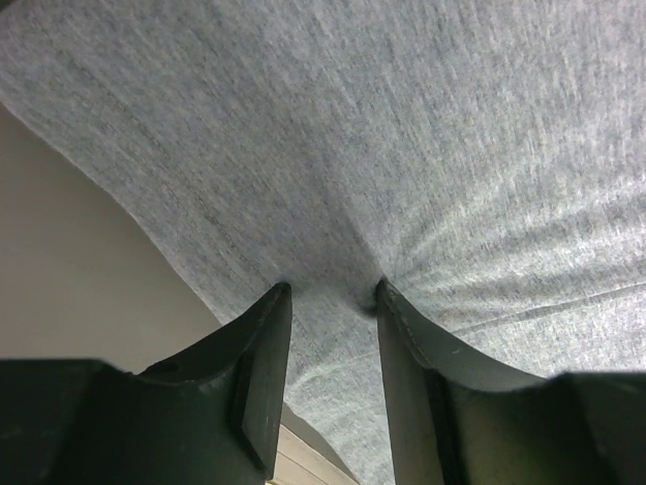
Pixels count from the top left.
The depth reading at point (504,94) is 10.2 cm.
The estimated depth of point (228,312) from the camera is 15.7 cm.
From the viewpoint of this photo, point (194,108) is 11.0 cm away.
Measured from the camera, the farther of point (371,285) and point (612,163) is point (371,285).
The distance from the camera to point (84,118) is 11.3 cm.
